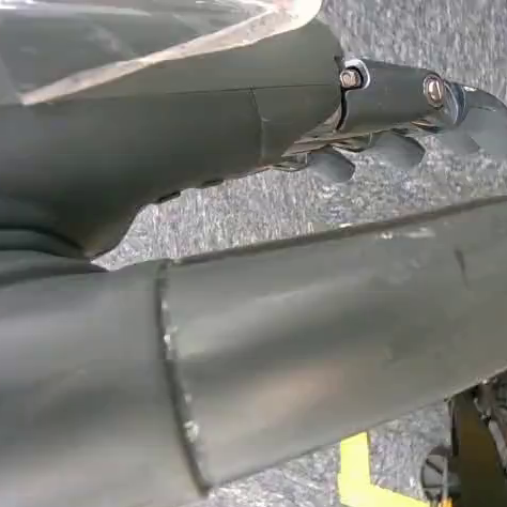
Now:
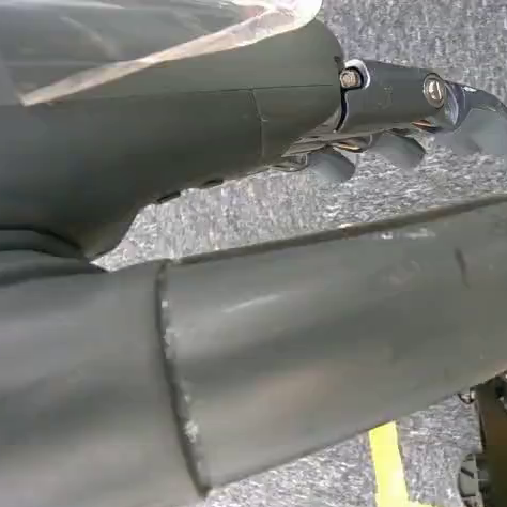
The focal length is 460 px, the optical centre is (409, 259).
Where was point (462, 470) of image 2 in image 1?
[427, 462]
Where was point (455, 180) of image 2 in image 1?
[456, 179]
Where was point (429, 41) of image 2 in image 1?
[448, 35]
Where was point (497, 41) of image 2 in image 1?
out of view
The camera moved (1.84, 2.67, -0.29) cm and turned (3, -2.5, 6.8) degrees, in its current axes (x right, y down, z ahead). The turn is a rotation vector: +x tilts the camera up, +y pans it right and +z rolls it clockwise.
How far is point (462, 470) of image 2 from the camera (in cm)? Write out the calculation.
Same point in image 1: (427, 462)
Lens distortion: small
Without the rotation = (427, 462) rotated by (-3, 2.5, -6.8) degrees = (474, 487)
Disparity in y = 487 - 470 = 17 px
Pixels from centre = 487 - 259 = 228 px
Depth = (focal length × move down - pixels from centre × move ahead) / disparity = (460 × 2.67 - 228 × (-0.29)) / 17 = (1228.2 - (-66.12)) / 17 = 1294.32 / 17 = 76.1 cm
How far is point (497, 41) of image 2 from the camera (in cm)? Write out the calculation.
Same point in image 1: out of view, so can't triangulate
Depth ≈ 62.1 cm
